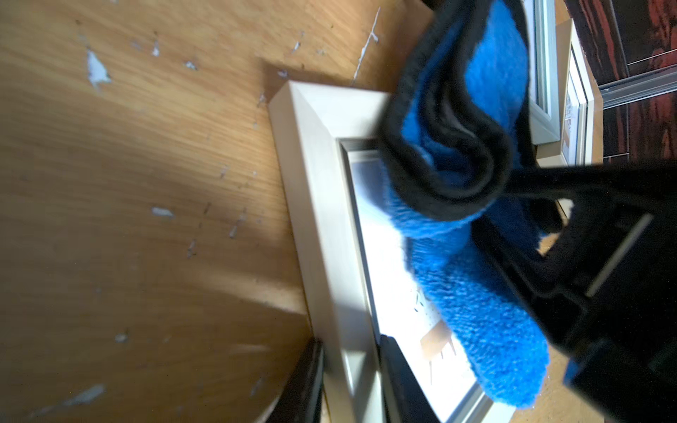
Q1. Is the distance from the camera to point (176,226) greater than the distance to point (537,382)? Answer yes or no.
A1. No

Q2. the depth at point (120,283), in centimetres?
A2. 6.5 cm

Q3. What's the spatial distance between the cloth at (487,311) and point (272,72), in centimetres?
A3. 12.5 cm

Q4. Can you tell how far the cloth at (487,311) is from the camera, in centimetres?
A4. 9.8 cm

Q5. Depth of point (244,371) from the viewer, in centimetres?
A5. 8.2 cm

